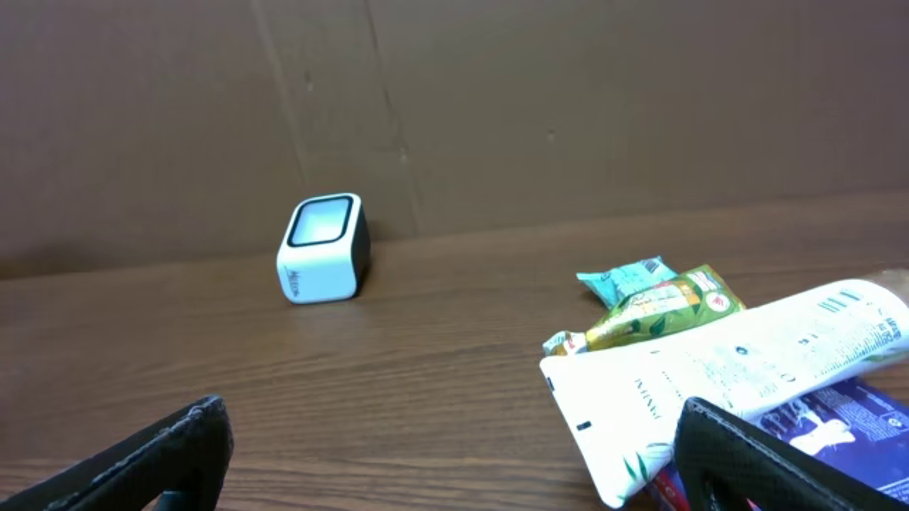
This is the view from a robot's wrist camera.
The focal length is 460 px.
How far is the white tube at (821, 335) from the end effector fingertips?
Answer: 237 millimeters
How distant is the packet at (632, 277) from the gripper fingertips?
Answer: 355 millimeters
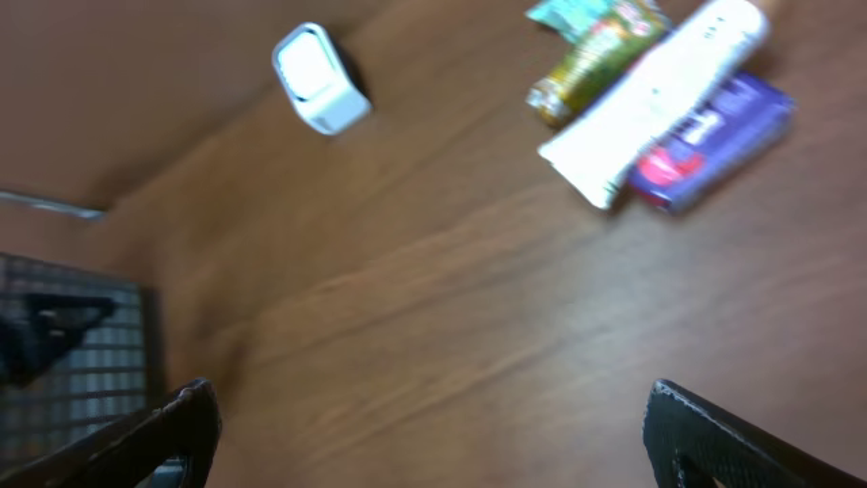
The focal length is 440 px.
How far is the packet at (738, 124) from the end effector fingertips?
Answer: 386 millimeters
